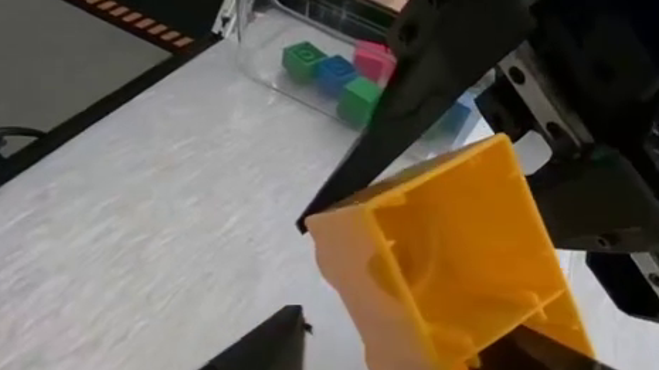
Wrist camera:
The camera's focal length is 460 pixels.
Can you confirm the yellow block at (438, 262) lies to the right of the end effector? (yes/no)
Yes
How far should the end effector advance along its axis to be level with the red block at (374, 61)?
~0.373 m
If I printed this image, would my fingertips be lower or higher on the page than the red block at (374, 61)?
Lower
